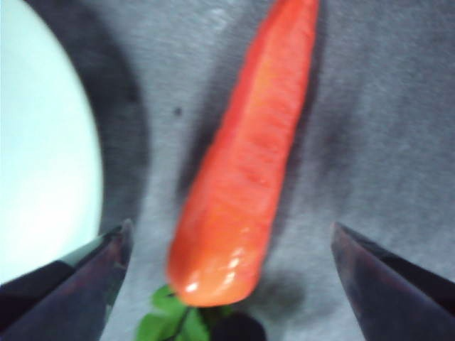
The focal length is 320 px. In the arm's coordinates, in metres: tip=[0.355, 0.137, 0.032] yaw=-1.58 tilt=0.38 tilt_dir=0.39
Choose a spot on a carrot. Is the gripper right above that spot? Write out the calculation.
Carrot: at (245, 171)
Spot straight below the gripper: (232, 231)
Error right in the image ≈ 0.006 m
Error up in the image ≈ 0.025 m
Image right, in the arm's axes = (cos(yaw), sin(yaw)) = (cos(-1.58), sin(-1.58)) = (-0.009, -1.000)
Image up, in the arm's axes = (-sin(yaw), cos(yaw)) = (1.000, -0.009)
Move = error right · image right + error up · image up = 0.006 · (-0.009, -1.000) + 0.025 · (1.000, -0.009) = (0.025, -0.006) m
New position = tip + move = (0.355, 0.137) + (0.025, -0.006) = (0.380, 0.131) m
Distance to move = √(0.025² + (-0.006)²) = 0.026 m
Lined up (within 0.02 m)? 0.026 ≥ 0.02, so no
